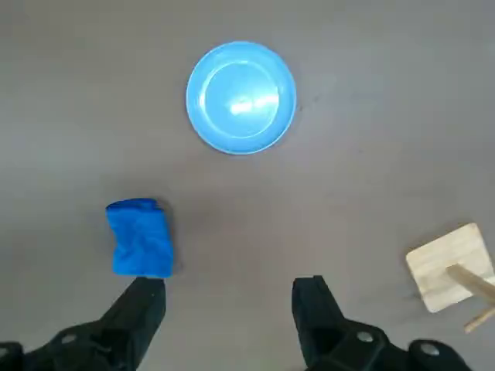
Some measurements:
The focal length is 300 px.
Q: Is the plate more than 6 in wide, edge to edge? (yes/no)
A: Yes.
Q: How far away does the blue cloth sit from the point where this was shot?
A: 23.1 in.
